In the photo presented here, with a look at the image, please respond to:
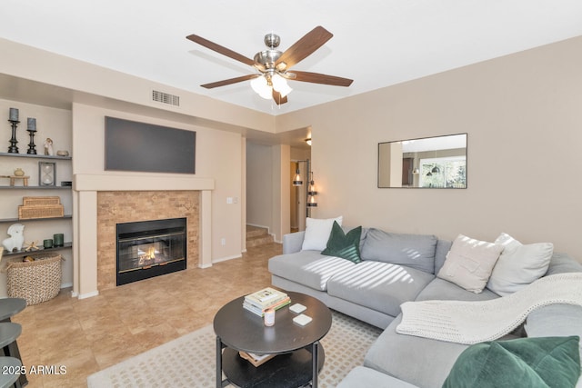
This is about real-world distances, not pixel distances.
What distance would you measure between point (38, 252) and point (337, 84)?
12.9 ft

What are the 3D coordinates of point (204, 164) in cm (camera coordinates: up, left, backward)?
(51, 148, -452)

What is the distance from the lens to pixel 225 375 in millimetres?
1784

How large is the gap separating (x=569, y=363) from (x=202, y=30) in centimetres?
289

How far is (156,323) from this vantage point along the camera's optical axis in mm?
2654

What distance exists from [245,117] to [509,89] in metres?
3.47

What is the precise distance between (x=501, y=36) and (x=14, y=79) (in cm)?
459

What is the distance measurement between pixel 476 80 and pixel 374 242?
2.07 meters

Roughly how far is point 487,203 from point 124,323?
3.94m

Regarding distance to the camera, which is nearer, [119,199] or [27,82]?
[27,82]

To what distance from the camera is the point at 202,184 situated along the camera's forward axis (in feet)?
14.5

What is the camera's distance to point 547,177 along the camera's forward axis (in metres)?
2.47

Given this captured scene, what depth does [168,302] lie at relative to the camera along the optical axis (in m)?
3.14

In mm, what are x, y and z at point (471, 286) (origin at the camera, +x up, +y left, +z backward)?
(-774, -1506, -2209)

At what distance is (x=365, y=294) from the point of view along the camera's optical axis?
7.86 ft

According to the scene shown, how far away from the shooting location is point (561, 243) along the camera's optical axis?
242cm

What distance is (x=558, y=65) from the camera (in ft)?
7.91

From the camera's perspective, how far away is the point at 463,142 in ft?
9.59

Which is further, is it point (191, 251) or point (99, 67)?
point (191, 251)

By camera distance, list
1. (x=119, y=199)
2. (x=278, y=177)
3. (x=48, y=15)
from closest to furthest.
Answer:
(x=48, y=15) → (x=119, y=199) → (x=278, y=177)

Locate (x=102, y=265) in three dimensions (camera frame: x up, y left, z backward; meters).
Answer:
(-0.97, 2.54, -3.56)

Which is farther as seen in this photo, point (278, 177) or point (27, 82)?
point (278, 177)

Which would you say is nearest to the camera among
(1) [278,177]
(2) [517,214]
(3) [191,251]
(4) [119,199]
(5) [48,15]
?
(5) [48,15]
